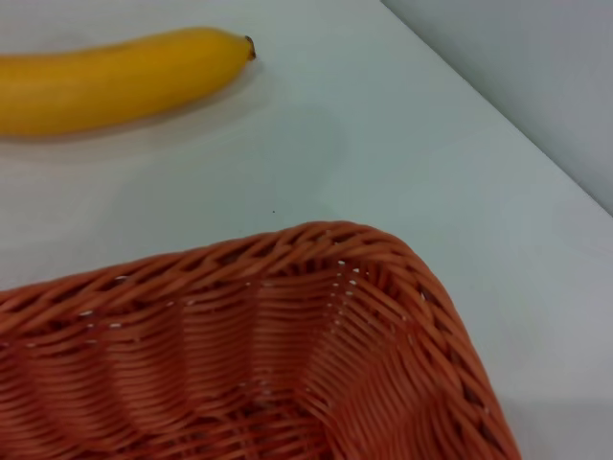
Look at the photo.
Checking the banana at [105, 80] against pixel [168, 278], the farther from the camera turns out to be the banana at [105, 80].
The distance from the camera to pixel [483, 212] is 0.32 m.
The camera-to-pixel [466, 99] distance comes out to 0.36 m.
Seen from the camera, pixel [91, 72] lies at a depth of 0.28 m.
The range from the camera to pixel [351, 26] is 0.37 m.
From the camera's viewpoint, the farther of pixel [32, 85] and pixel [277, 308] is pixel [32, 85].
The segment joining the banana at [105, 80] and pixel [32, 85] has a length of 0.03 m.
